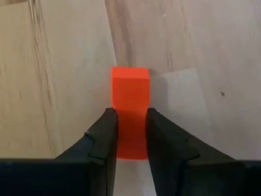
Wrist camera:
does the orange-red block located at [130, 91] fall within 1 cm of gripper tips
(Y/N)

N

